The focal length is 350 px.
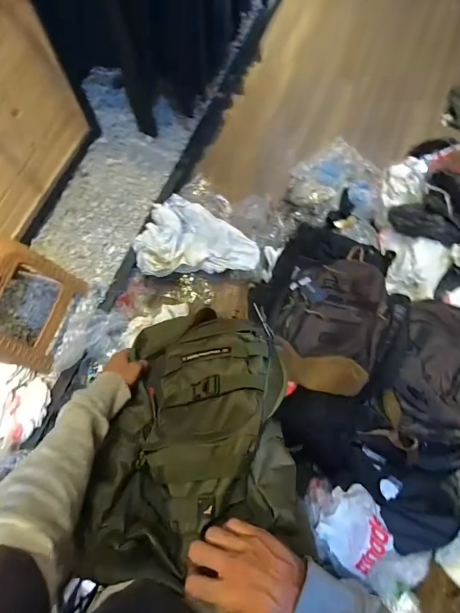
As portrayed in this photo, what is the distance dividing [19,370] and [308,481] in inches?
43.69

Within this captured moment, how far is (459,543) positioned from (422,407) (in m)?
0.444

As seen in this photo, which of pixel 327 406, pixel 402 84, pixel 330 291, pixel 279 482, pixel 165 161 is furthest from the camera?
pixel 402 84

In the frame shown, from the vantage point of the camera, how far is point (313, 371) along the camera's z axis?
1.088 meters

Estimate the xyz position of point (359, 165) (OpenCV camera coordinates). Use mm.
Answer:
(627, -682, 1703)

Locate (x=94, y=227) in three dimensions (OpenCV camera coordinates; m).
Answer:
(-0.595, -0.348, 1.541)

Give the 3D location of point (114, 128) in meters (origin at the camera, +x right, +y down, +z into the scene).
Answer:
(-0.536, -0.826, 1.639)

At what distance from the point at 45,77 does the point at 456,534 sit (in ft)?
6.779

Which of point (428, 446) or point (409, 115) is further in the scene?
point (409, 115)

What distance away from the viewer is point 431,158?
1322 millimetres

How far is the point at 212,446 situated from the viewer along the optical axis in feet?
1.493

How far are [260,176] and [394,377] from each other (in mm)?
1192

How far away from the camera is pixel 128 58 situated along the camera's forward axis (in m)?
1.192

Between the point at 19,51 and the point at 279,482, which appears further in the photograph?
the point at 19,51

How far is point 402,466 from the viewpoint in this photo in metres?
1.158

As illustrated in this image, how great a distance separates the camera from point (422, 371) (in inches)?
44.08

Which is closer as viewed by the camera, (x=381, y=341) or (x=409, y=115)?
(x=381, y=341)

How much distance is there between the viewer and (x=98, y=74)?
1.746 meters

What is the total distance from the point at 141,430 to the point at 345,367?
0.681 metres

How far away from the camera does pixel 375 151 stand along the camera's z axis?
5.883 ft

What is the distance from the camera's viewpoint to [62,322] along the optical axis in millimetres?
1359

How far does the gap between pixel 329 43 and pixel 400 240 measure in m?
1.498

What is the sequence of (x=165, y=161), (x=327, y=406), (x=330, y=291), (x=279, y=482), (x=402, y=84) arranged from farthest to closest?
(x=402, y=84), (x=165, y=161), (x=330, y=291), (x=327, y=406), (x=279, y=482)
